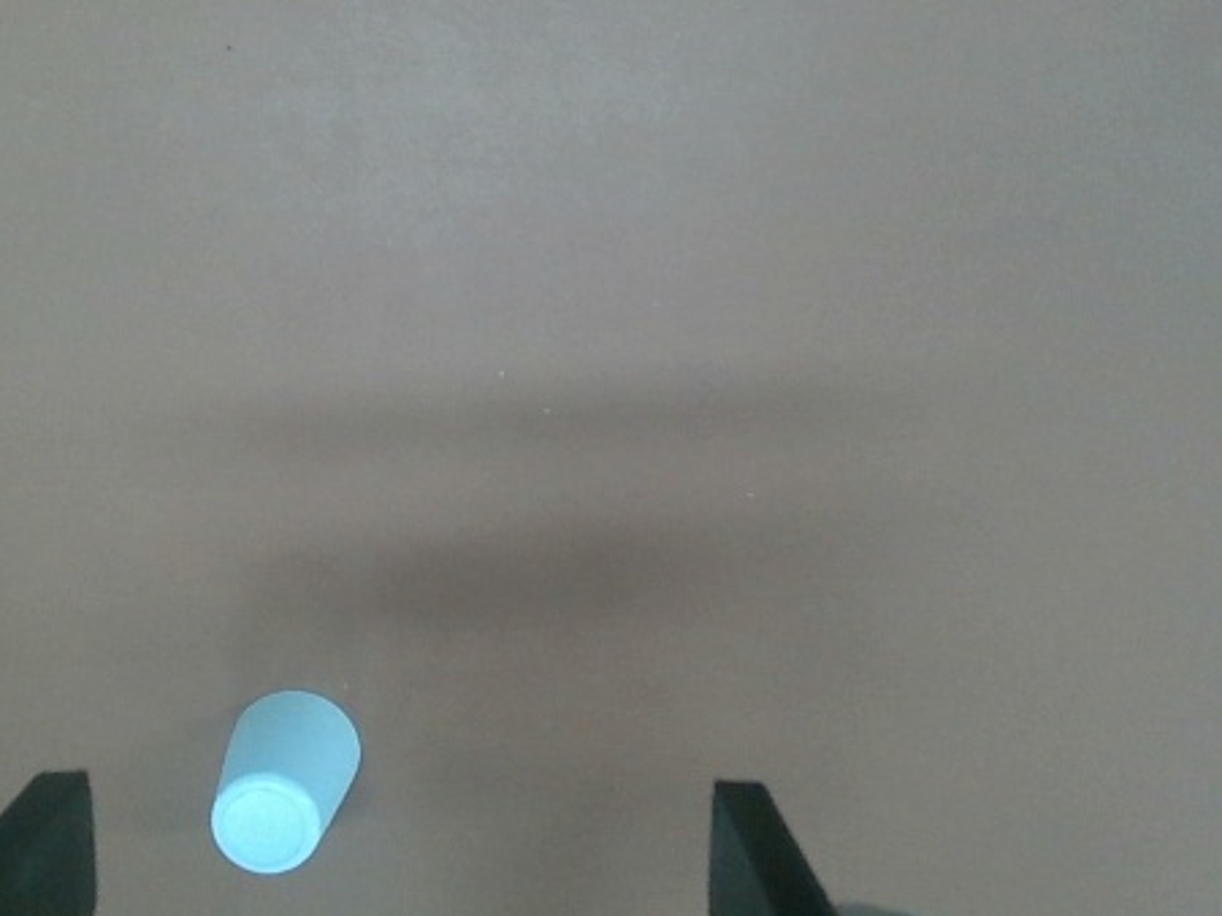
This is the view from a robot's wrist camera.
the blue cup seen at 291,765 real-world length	102 millimetres
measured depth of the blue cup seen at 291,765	547 millimetres
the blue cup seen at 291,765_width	67 millimetres
